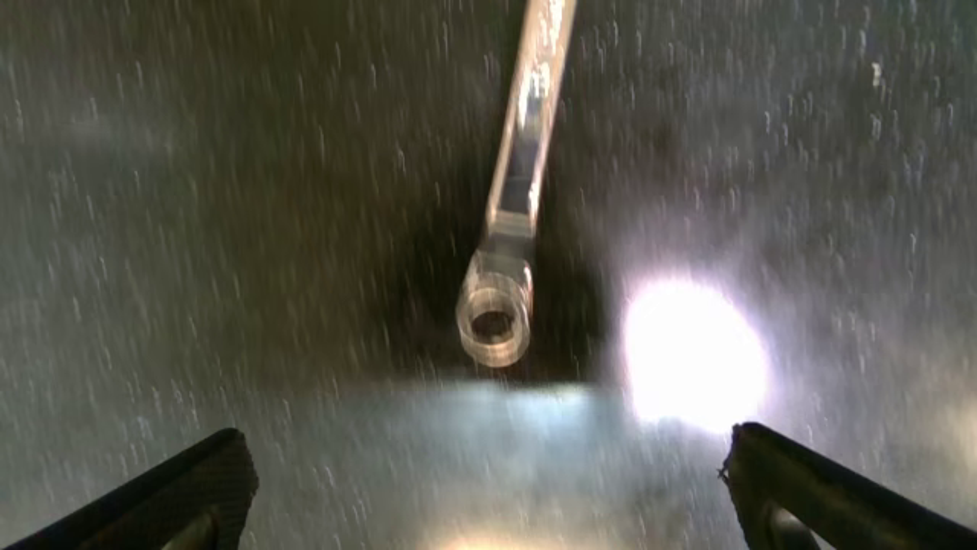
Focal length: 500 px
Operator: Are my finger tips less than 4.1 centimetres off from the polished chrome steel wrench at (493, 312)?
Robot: No
